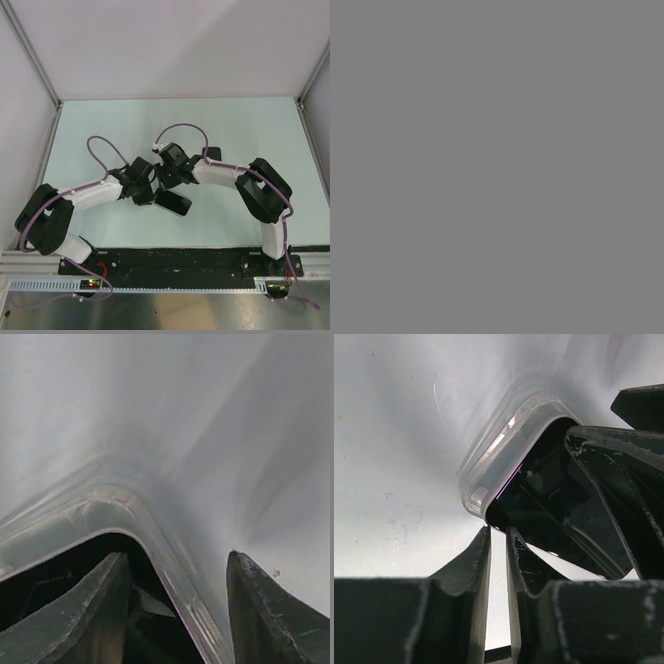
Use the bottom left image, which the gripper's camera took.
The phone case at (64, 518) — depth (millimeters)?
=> Somewhere near 174 mm.
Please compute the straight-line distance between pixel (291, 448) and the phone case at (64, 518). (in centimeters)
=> Straight line: 8.1 cm.
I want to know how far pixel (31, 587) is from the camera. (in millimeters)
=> That's 177 mm.
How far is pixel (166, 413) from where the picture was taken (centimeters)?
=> Close to 15.3 cm.
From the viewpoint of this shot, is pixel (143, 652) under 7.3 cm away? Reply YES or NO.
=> NO
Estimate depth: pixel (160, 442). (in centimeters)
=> About 15.7 cm from the camera.
